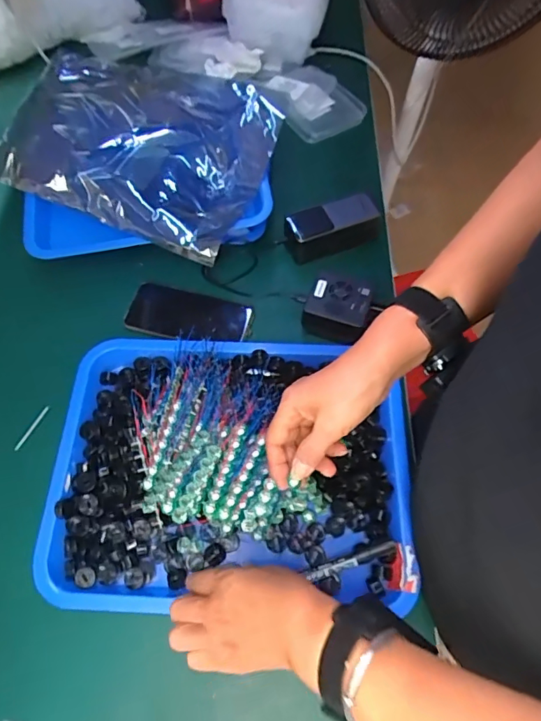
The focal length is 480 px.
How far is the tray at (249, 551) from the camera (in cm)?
52.0
